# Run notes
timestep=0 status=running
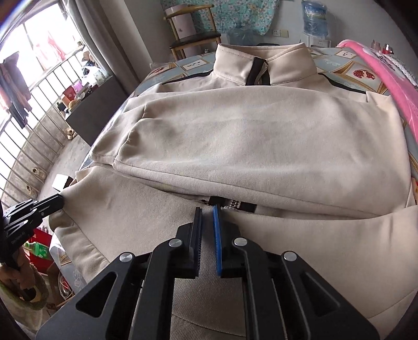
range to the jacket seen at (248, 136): 16 centimetres
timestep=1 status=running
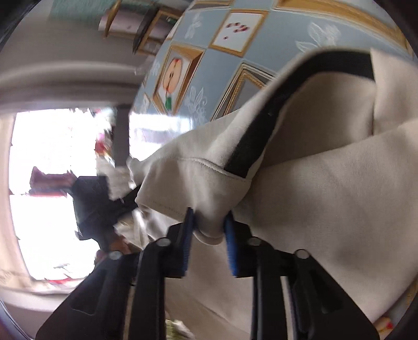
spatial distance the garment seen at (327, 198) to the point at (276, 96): 7 centimetres
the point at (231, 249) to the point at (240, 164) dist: 5 centimetres
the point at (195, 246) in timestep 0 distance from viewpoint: 8 centimetres
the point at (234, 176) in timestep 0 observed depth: 13 centimetres
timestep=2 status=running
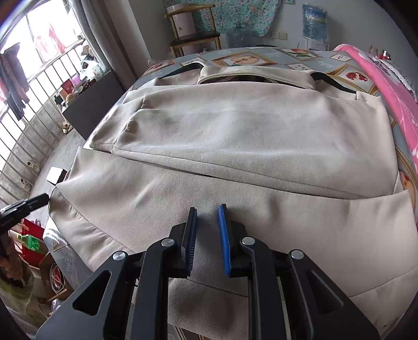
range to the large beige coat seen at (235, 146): 15 centimetres
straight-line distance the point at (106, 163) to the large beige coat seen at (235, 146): 16 centimetres
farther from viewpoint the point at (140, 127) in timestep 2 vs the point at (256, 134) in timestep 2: the point at (140, 127) in timestep 2
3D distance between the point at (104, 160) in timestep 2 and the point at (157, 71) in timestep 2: 35 centimetres
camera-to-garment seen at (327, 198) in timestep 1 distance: 7 centimetres
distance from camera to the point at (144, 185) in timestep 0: 16 centimetres
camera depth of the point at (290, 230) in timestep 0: 10 centimetres
